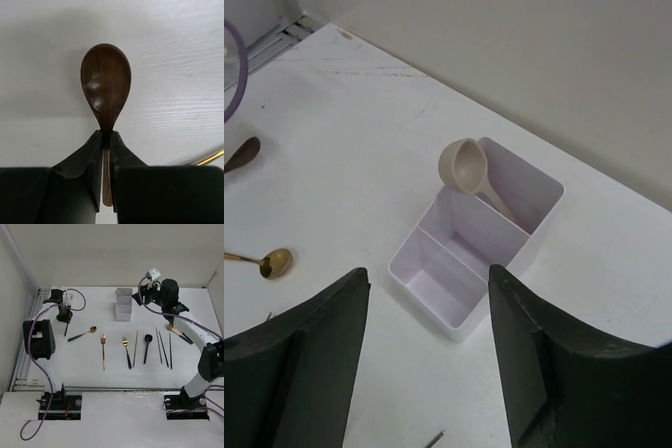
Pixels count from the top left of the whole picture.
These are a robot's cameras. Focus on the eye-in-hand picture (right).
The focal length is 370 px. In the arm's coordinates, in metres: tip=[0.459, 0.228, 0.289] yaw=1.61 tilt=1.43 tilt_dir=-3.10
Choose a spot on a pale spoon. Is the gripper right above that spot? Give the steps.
Pale spoon: pixel (463, 166)
Where the gripper would land: (450, 381)
Gap right in the image ≈ 0.020 m
Gap up in the image ≈ 0.149 m
Image right, in the arm's axes = (cos(yaw), sin(yaw)) = (cos(1.61), sin(1.61)) = (-0.039, 0.999)
Image up, in the arm's axes = (-sin(yaw), cos(yaw)) = (-0.999, -0.039)
Move = gap right × image right + gap up × image up = 0.020 × (-0.039, 0.999) + 0.149 × (-0.999, -0.039) = (-0.150, 0.014) m
New position = tip + move = (0.459, 0.228) + (-0.150, 0.014) = (0.309, 0.242) m
Distance to move = √((-0.150)² + 0.014²) = 0.151 m
Lined up (within 0.02 m)? 0.151 ≥ 0.02, so no
